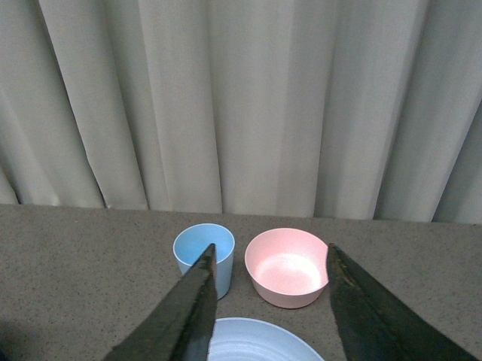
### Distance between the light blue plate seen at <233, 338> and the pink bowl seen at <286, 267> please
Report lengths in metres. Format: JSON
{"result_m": 0.142}

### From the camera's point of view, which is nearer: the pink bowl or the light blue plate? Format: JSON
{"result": "light blue plate"}

